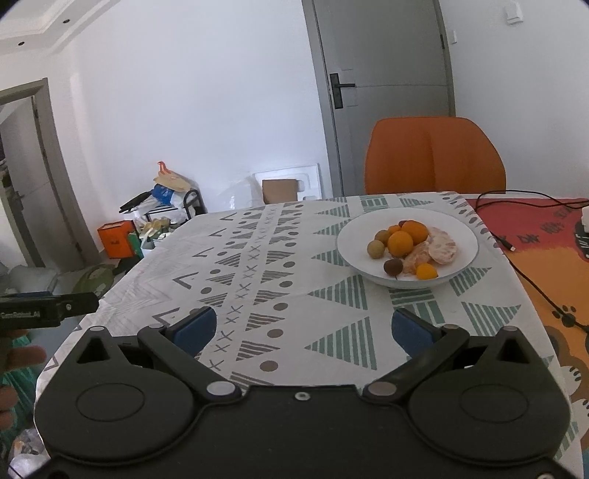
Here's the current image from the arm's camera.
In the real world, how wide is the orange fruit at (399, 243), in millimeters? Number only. 38
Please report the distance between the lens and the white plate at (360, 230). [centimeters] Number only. 43.6
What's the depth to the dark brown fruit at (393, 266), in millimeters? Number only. 348
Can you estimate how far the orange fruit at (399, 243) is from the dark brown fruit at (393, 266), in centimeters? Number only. 4.5
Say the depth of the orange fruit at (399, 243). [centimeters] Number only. 37.5
